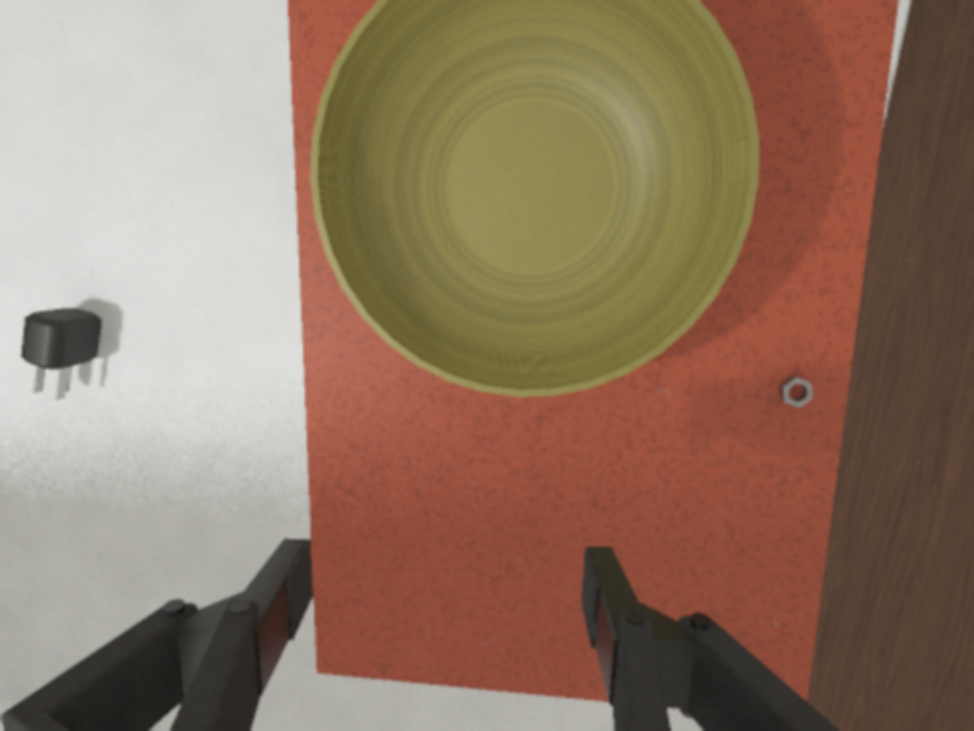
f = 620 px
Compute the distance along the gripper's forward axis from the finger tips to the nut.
12.9 cm

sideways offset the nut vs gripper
right by 16.2 cm

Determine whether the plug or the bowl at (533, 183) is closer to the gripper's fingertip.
the bowl

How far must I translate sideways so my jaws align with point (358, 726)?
left by 6.7 cm

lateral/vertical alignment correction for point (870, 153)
right by 18.3 cm, then up by 12.4 cm

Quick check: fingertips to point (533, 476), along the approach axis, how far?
14.6 cm

